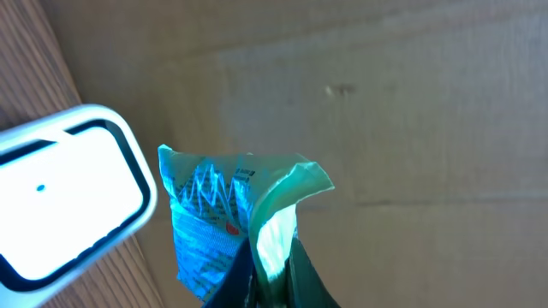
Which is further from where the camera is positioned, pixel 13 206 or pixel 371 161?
pixel 371 161

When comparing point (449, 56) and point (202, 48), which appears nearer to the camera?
point (449, 56)

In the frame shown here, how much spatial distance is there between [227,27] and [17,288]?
8.10 inches

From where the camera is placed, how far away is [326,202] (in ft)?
0.814

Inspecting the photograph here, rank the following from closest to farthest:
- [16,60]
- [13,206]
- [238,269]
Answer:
[238,269], [13,206], [16,60]

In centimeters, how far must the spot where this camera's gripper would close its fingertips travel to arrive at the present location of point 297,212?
16.8

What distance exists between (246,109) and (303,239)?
0.443ft

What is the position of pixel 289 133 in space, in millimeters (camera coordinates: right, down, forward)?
(16, -16, 236)

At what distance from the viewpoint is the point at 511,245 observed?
218 mm

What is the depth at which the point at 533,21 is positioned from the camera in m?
0.171

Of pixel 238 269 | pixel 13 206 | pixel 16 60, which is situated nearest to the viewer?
pixel 238 269

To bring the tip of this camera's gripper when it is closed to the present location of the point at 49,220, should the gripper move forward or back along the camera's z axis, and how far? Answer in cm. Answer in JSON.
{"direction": "forward", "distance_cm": 5.1}

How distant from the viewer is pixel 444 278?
0.797ft

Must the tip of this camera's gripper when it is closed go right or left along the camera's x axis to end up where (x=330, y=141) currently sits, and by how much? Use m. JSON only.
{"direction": "right", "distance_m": 0.049}

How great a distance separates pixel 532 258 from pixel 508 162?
0.086 meters

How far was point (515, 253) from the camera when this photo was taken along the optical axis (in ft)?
0.722

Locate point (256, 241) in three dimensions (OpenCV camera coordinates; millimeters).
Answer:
(-4, 25, 78)

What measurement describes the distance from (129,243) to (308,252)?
0.180 metres

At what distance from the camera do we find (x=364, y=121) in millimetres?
217

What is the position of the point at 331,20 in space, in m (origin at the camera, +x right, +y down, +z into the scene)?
(0.043, -0.096, 0.199)

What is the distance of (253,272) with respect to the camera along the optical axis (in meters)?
0.073

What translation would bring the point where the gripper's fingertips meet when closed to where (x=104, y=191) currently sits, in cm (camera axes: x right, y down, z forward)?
(-10.2, -1.1, 7.4)

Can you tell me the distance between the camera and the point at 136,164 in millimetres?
184

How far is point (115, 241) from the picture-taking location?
176mm

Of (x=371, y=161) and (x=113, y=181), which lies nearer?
(x=113, y=181)

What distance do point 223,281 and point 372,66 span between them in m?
0.187

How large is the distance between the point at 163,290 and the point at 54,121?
9.59 inches
